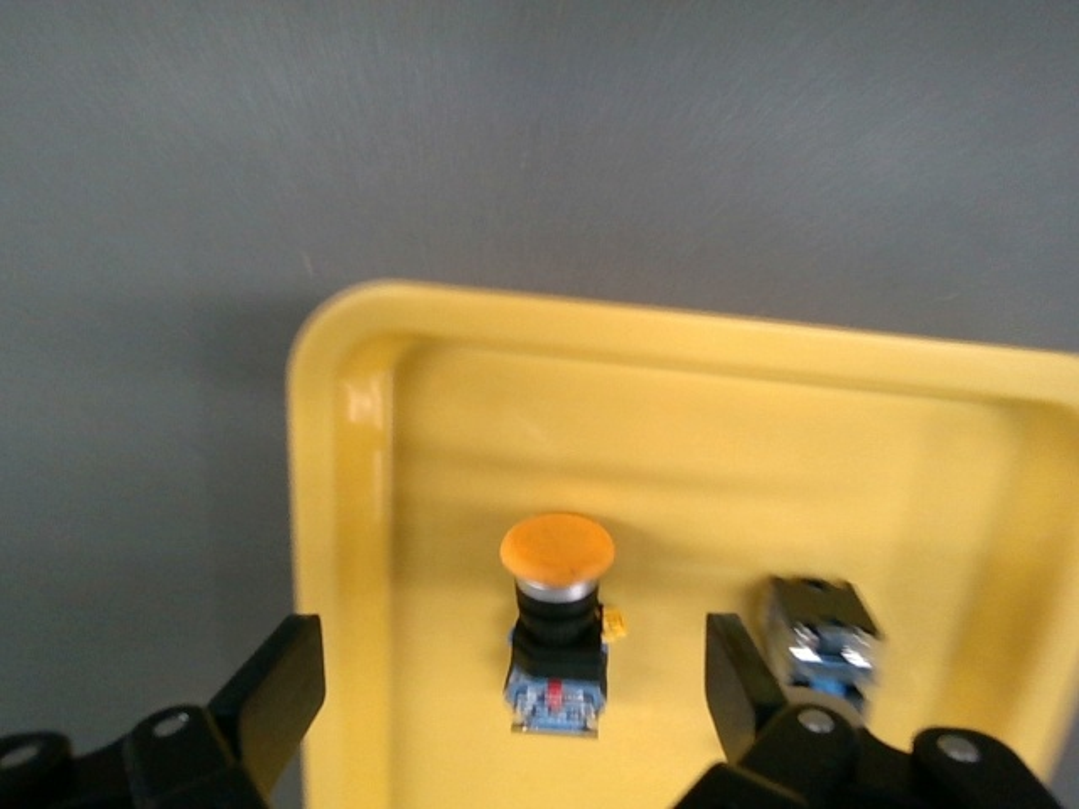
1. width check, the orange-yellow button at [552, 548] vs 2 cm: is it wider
yep
